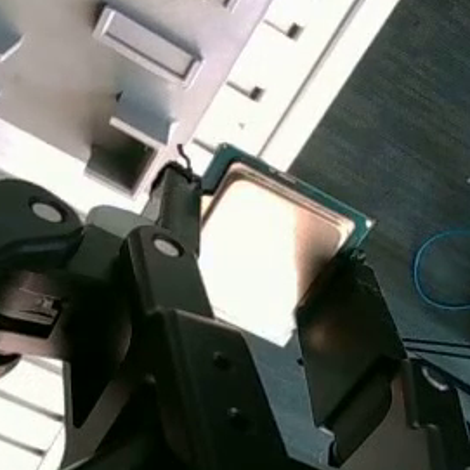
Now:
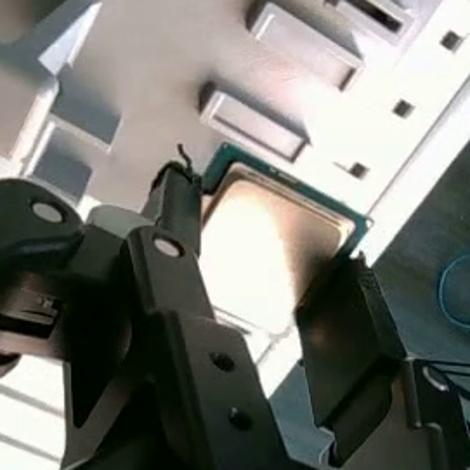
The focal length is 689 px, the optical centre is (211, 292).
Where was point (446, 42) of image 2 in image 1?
out of view
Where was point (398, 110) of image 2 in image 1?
[290, 32]
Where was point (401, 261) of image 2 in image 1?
[374, 238]
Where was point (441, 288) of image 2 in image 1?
[416, 268]
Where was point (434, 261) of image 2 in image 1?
[408, 240]
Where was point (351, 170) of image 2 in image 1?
[250, 94]
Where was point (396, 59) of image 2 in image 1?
out of view
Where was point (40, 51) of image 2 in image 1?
out of view
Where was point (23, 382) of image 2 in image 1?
out of view
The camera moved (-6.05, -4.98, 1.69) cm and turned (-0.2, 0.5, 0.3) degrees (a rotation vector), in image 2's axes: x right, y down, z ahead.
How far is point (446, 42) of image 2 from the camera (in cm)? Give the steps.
In image 1: out of view, so can't triangulate
Depth by eye ≈ 34.6 cm
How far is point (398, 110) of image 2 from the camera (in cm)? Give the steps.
In image 1: (290, 32)
Lens distortion: small
With the camera's turn undone = (290, 32) rotated by (0.2, -0.5, -0.3) degrees = (283, 29)
Parallax in x = 283 − 398 = -115 px
Pixels from centre = 283 − 211 = 72 px
Depth = (focal length × move right − pixels from centre × move ahead) / parallax = (689 × (-6.05) − 72 × 1.69) / (-115) = (-4168.45 − 121.68) / (-115) = -4290.13 / (-115) = 37.3 cm
